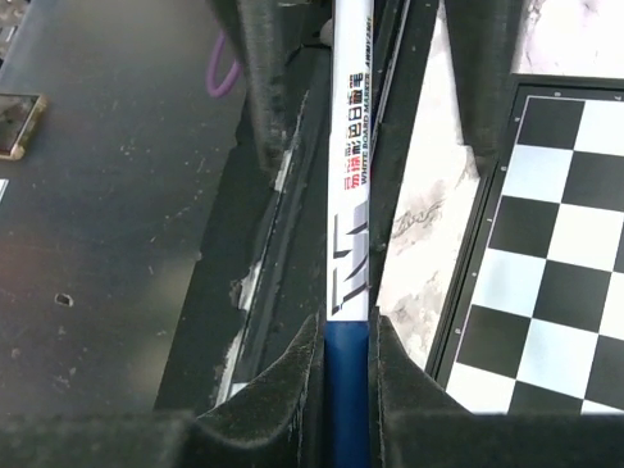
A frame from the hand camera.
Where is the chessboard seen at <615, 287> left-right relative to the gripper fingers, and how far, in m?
Estimate: 0.139 m to the right.
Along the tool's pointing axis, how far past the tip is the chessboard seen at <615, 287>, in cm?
8.2 cm more.
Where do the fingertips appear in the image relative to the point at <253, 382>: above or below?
In the image, the fingertips are above the point at <253, 382>.
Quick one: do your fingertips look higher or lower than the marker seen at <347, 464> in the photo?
In the photo, the fingertips appear higher than the marker seen at <347, 464>.
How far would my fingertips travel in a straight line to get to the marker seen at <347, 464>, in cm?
4.6 cm away.
